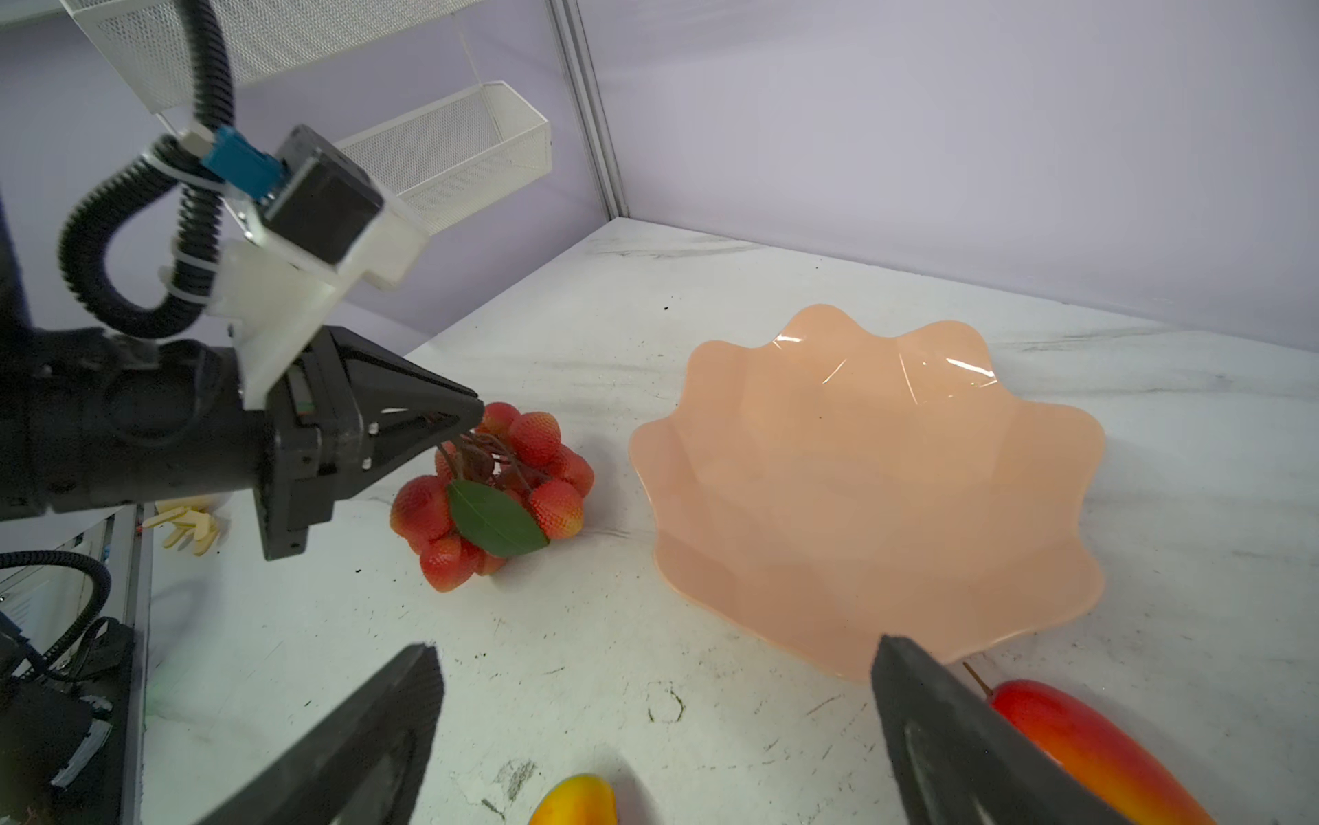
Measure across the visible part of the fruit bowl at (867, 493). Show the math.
Actual size ≈ 23.8 cm
Edge pixels: (657, 539), (1102, 430)
Apparent size = sqrt((1102 - 657)^2 + (539 - 430)^2) = 458 px
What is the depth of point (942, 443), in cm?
30.4
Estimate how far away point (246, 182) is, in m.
0.151
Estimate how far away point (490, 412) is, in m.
0.317
